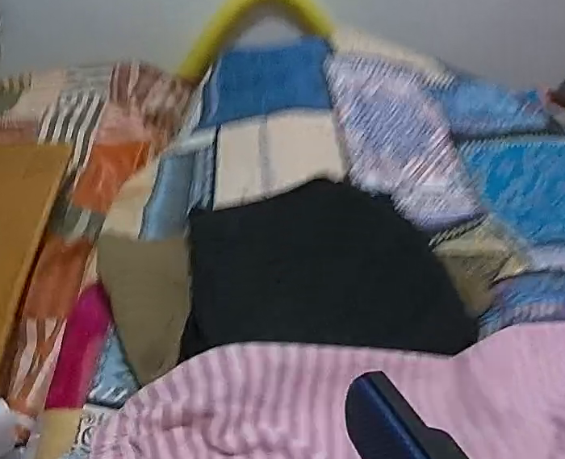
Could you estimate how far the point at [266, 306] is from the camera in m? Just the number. 0.38
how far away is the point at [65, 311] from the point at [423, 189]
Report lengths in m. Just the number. 0.46
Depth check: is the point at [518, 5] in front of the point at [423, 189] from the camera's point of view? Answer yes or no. No.
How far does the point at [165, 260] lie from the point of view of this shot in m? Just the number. 0.44
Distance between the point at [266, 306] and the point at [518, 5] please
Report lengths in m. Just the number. 1.65
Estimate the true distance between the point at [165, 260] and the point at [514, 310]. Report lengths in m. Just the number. 0.32
